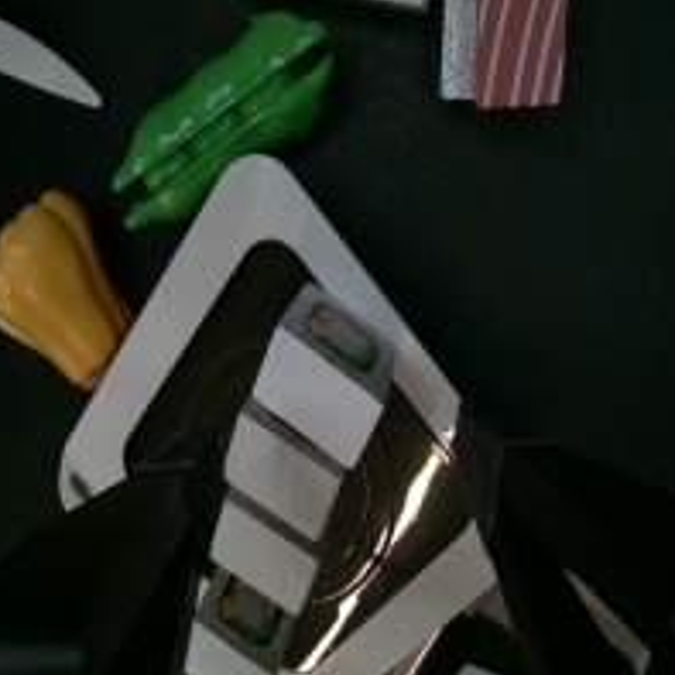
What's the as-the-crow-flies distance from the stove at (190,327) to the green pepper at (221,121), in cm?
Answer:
5.9
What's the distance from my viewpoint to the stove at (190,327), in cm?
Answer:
20.7
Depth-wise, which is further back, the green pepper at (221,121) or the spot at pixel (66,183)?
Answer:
spot at pixel (66,183)
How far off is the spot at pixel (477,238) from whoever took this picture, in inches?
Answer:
8.3
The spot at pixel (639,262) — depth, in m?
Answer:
0.199
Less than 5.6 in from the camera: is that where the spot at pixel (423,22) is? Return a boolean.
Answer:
false
